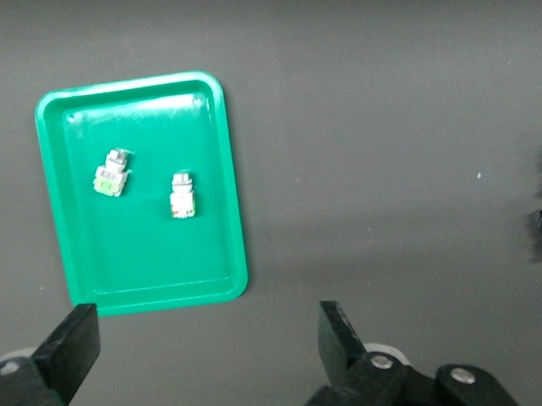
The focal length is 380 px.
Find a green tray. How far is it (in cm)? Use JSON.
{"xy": [131, 257], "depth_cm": 57.9}
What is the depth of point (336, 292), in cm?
58.3
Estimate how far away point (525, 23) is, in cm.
53.0
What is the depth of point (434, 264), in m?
0.57
